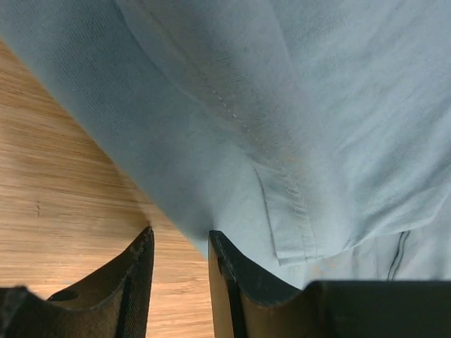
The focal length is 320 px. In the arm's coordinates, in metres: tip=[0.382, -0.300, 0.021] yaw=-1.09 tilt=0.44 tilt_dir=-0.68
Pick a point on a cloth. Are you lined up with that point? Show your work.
Cloth: at (281, 124)
Where the gripper would land: (178, 229)
Offset right in the image ≈ 0.042 m
Offset up in the image ≈ 0.052 m
Image right, in the arm's axes = (cos(yaw), sin(yaw)) = (cos(-1.09), sin(-1.09)) = (0.462, -0.887)
Image up, in the arm's axes = (-sin(yaw), cos(yaw)) = (0.887, 0.462)
Move = offset right × image right + offset up × image up = 0.042 × (0.462, -0.887) + 0.052 × (0.887, 0.462) = (0.066, -0.013) m
Goal = tip + move = (0.382, -0.300) + (0.066, -0.013) = (0.448, -0.313) m
Distance to move = √(0.066² + (-0.013)²) = 0.067 m
Lined up (within 0.02 m)? 0.067 ≥ 0.02, so no
